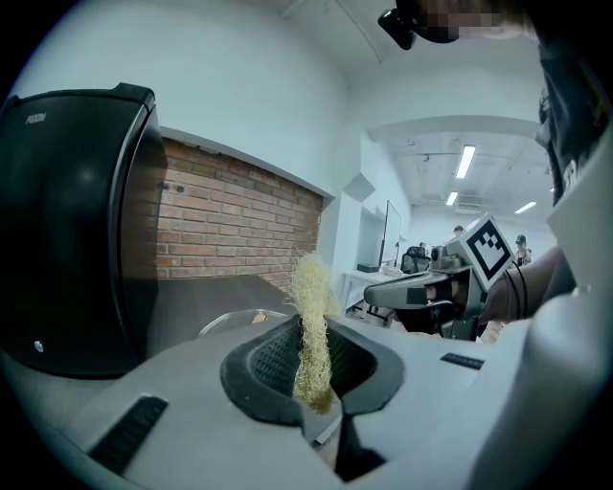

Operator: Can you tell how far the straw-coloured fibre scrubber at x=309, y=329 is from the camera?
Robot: 8.0 centimetres
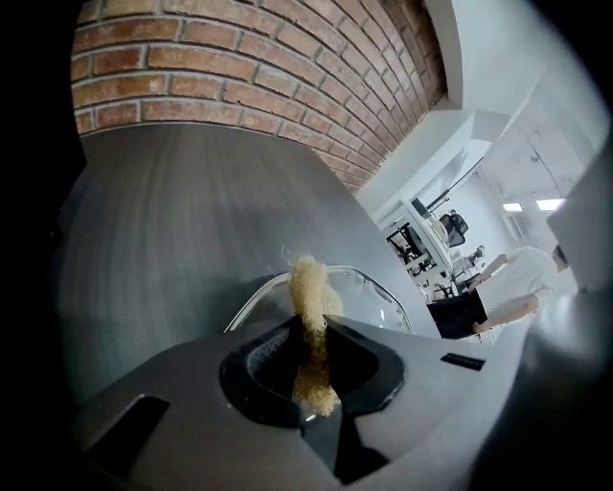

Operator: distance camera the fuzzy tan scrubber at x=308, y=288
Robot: 9.1 centimetres
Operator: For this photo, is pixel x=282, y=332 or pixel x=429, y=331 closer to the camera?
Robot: pixel x=282, y=332
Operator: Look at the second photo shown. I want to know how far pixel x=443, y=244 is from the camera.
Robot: 99.4 centimetres
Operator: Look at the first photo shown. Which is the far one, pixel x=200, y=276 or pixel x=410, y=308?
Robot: pixel x=200, y=276
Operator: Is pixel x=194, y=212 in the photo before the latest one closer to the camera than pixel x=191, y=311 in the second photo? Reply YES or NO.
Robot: NO
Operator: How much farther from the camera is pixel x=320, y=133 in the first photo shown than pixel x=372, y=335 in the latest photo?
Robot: 94.0 centimetres
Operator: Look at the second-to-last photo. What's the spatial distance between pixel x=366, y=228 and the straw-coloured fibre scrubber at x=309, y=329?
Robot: 191.0 centimetres
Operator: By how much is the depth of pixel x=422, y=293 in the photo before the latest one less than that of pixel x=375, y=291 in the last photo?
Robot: 7.7 centimetres
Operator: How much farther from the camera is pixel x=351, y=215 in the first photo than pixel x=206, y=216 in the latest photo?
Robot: 120.3 centimetres
